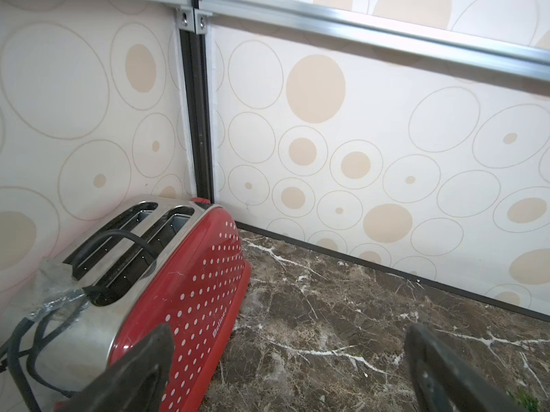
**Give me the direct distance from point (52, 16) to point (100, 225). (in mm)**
212 millimeters

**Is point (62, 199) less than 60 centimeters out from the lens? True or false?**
true

